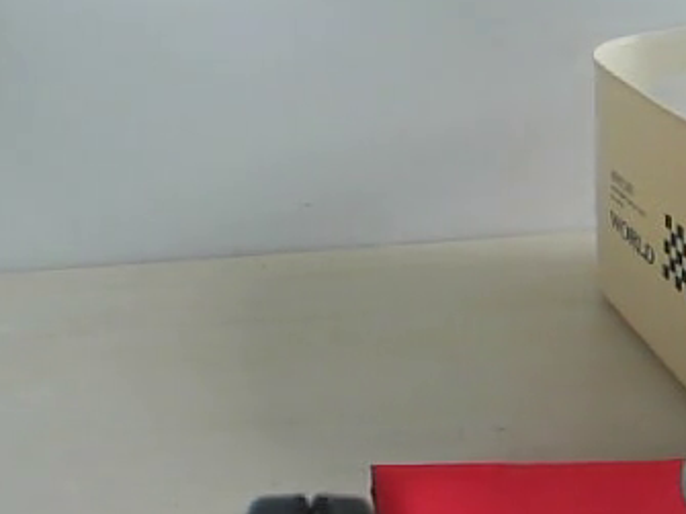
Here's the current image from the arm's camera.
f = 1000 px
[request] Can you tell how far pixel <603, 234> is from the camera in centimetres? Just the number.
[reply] 57.4
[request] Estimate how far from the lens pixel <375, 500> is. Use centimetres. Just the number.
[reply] 41.8
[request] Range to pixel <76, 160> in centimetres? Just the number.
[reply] 65.4
